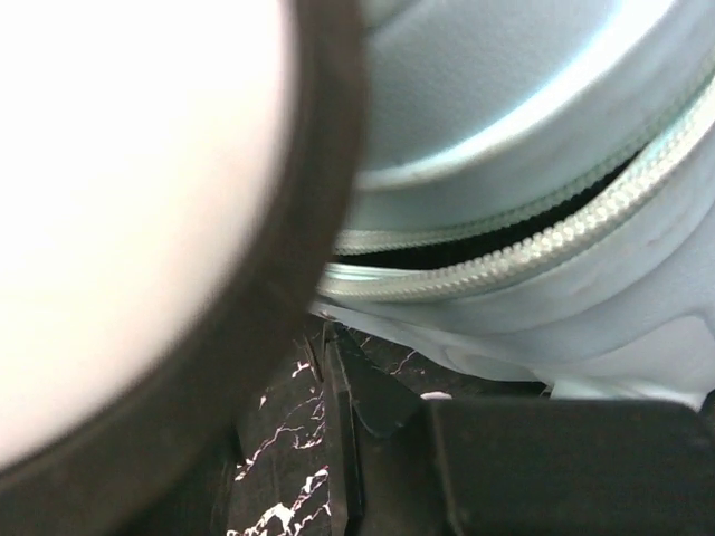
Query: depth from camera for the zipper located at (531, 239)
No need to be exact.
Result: 8 cm
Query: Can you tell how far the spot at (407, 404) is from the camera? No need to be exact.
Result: 8 cm
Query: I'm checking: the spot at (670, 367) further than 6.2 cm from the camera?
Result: yep
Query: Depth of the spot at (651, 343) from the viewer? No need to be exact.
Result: 11 cm
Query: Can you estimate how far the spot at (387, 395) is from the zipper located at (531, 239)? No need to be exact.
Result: 4 cm
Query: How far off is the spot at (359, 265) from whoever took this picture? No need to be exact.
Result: 10 cm
